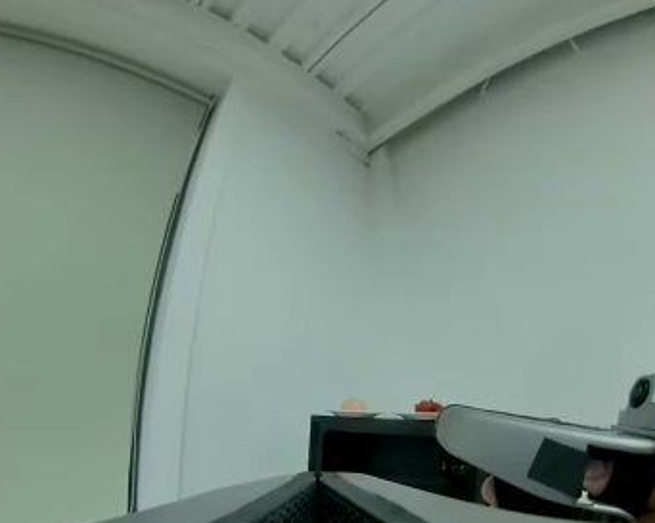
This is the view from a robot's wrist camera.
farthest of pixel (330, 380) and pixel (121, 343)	pixel (330, 380)
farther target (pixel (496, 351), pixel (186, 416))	pixel (496, 351)
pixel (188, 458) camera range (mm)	742
